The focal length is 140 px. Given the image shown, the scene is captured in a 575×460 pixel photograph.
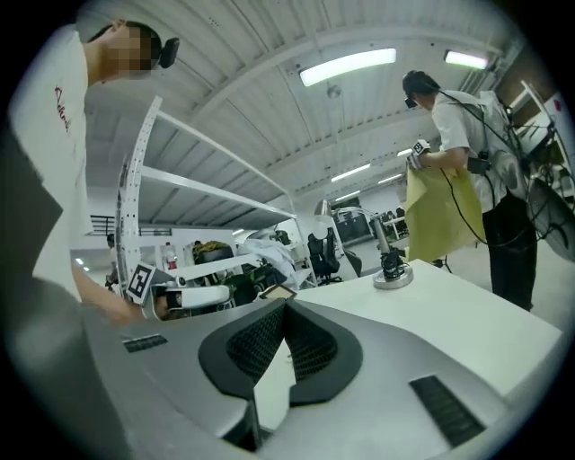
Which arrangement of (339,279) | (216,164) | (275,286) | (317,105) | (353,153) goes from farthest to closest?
(353,153) → (339,279) → (317,105) → (216,164) → (275,286)

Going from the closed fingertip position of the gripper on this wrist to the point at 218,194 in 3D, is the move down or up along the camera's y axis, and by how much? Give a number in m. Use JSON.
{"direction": "up", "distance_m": 0.261}

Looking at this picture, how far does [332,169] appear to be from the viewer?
3.845 meters

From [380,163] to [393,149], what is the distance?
63.6 cm

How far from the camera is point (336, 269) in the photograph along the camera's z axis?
2.299 meters

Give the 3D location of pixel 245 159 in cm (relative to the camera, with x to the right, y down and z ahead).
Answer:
(-83.4, -138.7, 248.9)

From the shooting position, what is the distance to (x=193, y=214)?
914 mm

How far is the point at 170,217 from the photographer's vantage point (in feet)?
2.694

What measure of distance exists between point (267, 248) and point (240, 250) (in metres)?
0.226

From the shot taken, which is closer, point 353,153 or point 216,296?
point 216,296

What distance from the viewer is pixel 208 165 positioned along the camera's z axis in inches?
39.85

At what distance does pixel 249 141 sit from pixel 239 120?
1.512 feet

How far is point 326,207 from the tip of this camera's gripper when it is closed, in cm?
37.0

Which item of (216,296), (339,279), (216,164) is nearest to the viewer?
(216,296)

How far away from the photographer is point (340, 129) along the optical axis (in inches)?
90.54

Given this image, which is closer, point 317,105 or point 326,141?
point 317,105

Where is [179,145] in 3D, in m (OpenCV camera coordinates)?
(-0.743, -0.569, 0.701)

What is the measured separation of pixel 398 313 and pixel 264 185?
1722 millimetres

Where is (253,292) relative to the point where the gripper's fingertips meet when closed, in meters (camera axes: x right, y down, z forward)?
(-0.266, 0.467, 0.925)

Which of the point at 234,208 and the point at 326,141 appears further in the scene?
the point at 326,141

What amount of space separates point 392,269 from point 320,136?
284.3cm

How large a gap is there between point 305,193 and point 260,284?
3.946 m

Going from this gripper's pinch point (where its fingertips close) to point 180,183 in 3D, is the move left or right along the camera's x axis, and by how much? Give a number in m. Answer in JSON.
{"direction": "left", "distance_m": 0.501}

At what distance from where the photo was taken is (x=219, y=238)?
3.745m

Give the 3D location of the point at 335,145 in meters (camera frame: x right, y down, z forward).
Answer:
(0.997, -1.733, 2.472)

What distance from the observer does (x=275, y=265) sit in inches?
39.58

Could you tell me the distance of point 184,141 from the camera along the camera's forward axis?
0.691 meters
